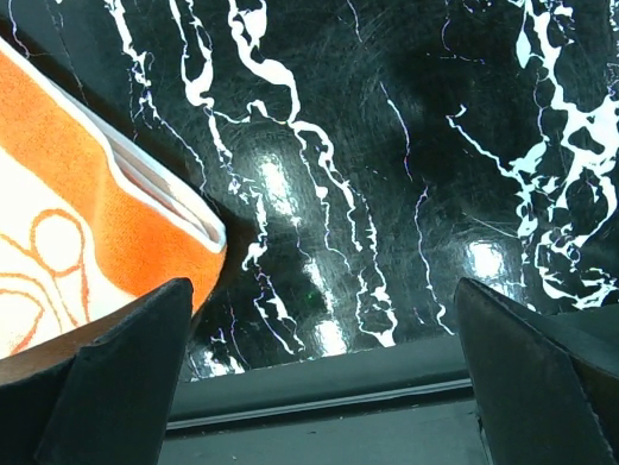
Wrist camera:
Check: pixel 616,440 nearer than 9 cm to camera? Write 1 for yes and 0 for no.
1
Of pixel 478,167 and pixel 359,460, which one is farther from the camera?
pixel 359,460
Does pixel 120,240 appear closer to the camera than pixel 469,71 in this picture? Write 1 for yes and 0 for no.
0
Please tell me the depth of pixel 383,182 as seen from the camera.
26 cm
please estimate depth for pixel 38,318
32 cm
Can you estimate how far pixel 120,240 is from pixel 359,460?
21 cm
